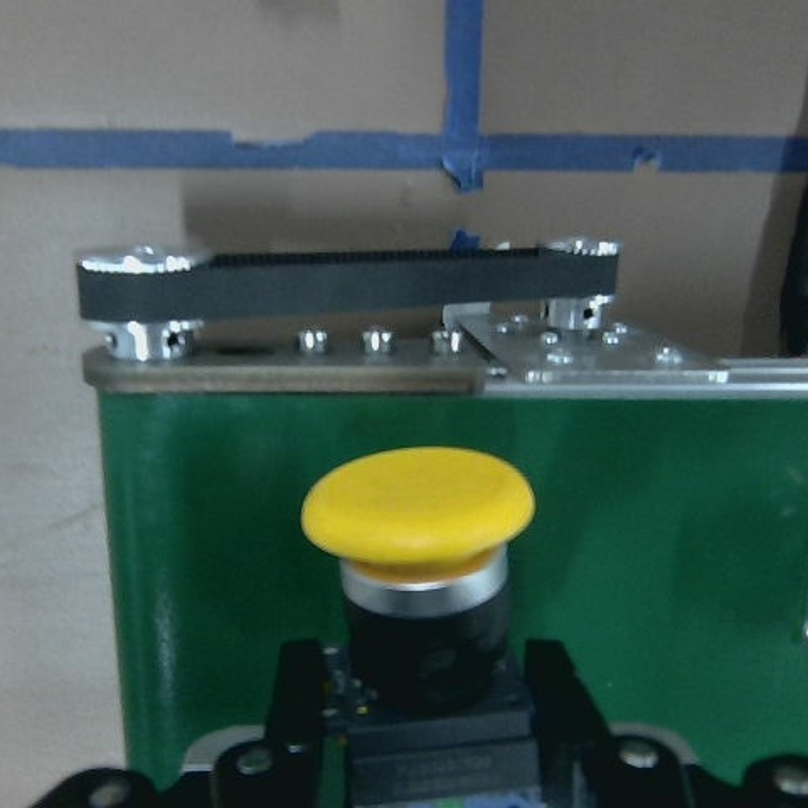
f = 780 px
the yellow button z distance from camera ... 13.2 cm
Up or down in image to aim the gripper at the yellow button ... up
